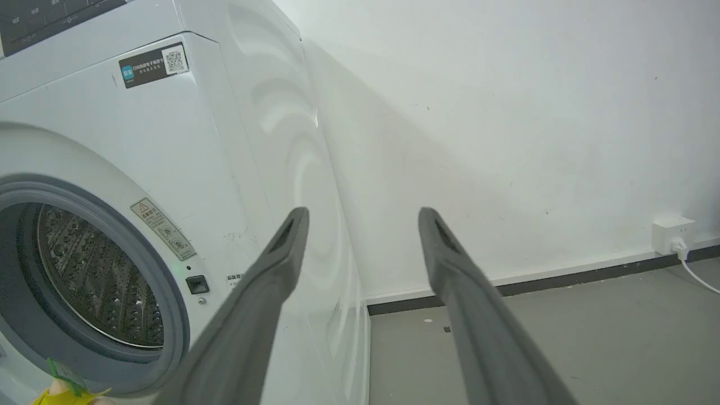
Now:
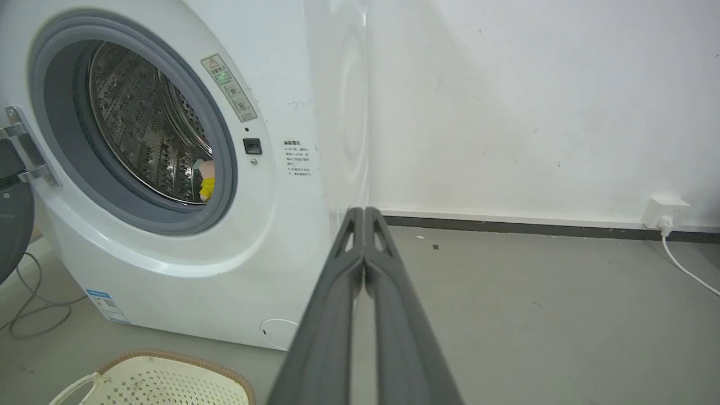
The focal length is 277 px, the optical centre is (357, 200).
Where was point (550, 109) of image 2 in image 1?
[518, 162]
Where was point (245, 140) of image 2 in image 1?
[189, 280]
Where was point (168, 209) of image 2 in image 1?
[128, 361]
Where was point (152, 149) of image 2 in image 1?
[119, 285]
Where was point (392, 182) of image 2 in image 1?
[383, 265]
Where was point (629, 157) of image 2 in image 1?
[614, 189]
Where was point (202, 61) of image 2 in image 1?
[132, 206]
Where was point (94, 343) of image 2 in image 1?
out of view
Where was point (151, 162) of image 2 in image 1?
[116, 301]
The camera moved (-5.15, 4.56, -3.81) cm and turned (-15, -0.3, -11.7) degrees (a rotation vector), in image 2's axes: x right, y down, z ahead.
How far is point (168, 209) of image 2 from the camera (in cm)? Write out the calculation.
In image 1: (128, 361)
Lens distortion: too large to triangulate
Depth by eye ≈ 54.4 cm
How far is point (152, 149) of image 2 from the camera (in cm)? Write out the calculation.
In image 1: (119, 285)
Lens distortion: too large to triangulate
Depth by eye ≈ 70.7 cm
